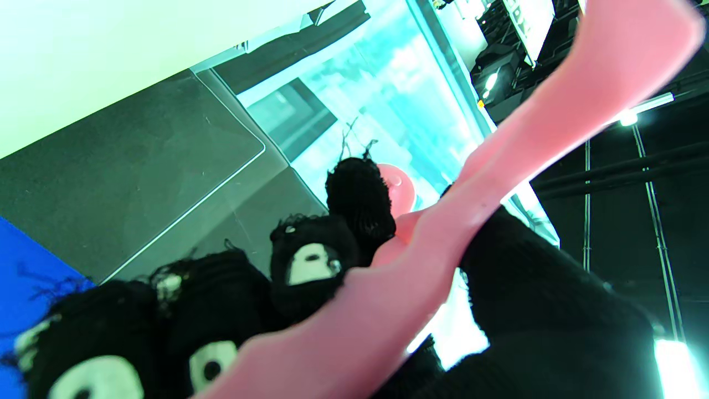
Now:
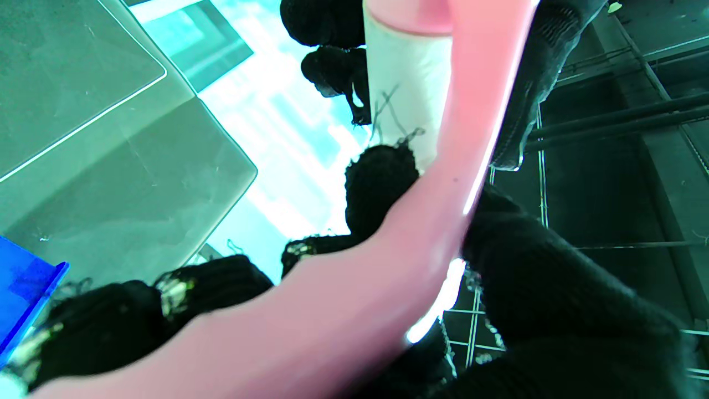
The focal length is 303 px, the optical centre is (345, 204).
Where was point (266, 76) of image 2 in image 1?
[348, 139]
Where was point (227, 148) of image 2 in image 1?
[316, 212]
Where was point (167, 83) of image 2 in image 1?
[265, 157]
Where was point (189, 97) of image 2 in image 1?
[283, 168]
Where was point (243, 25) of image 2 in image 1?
[328, 95]
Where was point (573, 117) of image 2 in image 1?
[686, 142]
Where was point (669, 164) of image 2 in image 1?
out of view
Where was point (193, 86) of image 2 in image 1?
[286, 157]
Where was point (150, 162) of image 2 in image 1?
[251, 230]
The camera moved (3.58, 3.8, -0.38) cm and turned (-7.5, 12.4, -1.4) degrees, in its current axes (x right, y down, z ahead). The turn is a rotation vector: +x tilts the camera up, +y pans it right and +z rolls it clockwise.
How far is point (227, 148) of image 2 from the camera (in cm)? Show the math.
Same point in image 1: (316, 212)
Lens distortion: small
Corrected for the turn = (316, 212) rotated by (7.5, -12.4, 1.4) degrees = (247, 170)
Shift in y = 170 - 148 = 22 px
Pixels from centre = 170 - 204 = -34 px
Depth = (focal length * move down - pixels from centre * move ahead) / shift = (303 * 3.8 - (-34) * (-0.38)) / 22 = (1151.4 - 12.92) / 22 = 1138.48 / 22 = 51.7 cm
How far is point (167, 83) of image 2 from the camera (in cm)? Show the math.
Same point in image 1: (265, 157)
Lens distortion: small
Corrected for the turn = (265, 157) rotated by (7.5, -12.4, 1.4) degrees = (187, 106)
Shift in y = 106 - 83 = 23 px
Pixels from centre = 106 - 204 = -98 px
Depth = (focal length * move down - pixels from centre * move ahead) / shift = (303 * 3.8 - (-98) * (-0.38)) / 23 = (1151.4 - 37.24) / 23 = 1114.16 / 23 = 48.4 cm
